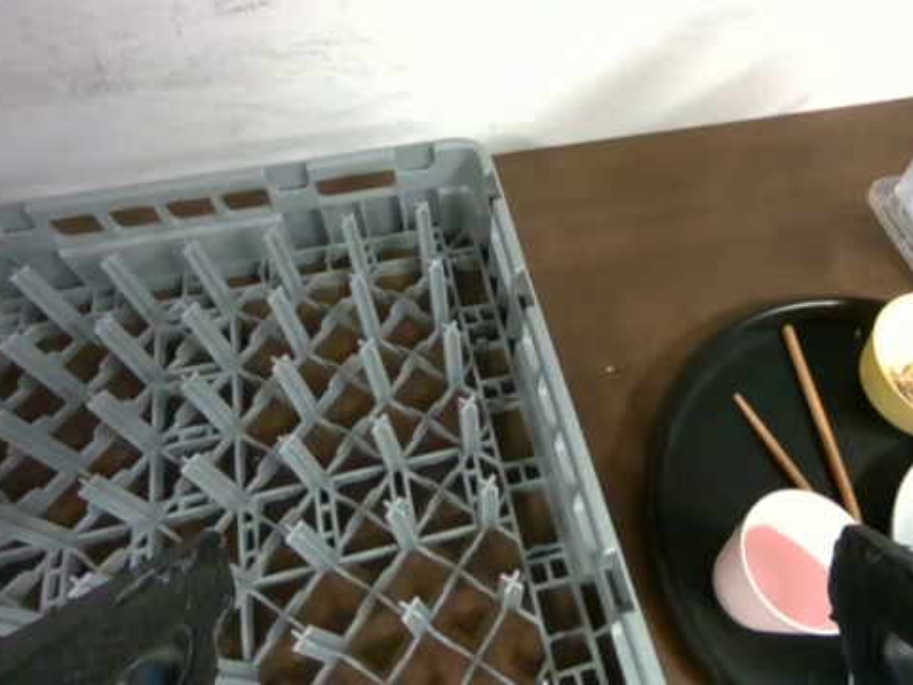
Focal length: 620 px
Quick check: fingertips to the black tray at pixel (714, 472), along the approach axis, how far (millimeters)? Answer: 293
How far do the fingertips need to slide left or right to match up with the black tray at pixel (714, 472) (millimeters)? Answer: right: 130
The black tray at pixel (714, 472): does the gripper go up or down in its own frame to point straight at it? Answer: down
